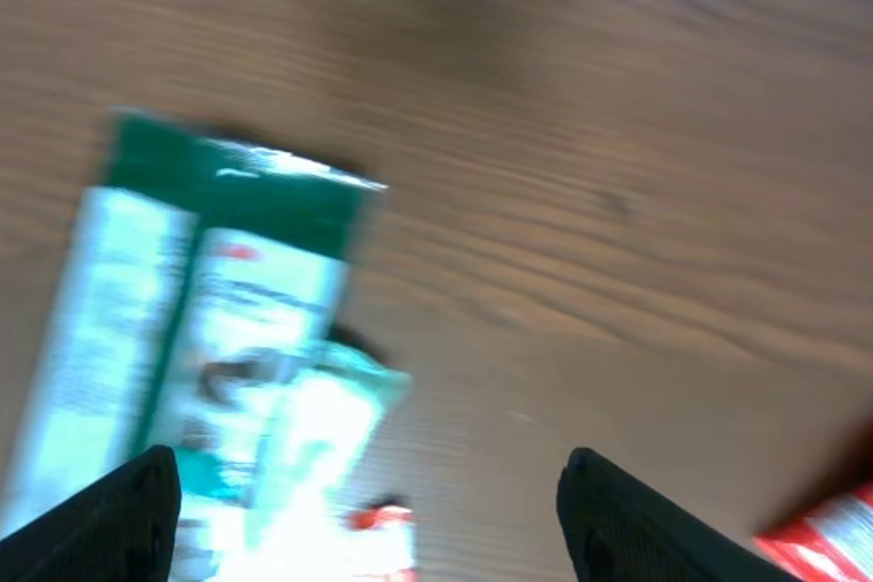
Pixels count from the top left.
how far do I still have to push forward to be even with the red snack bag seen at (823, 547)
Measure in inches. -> roughly 5.8 inches
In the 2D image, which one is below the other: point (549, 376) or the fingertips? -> the fingertips
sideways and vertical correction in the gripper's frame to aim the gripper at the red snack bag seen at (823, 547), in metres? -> right 0.279 metres, down 0.207 metres
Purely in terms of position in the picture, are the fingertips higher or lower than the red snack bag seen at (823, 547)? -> higher
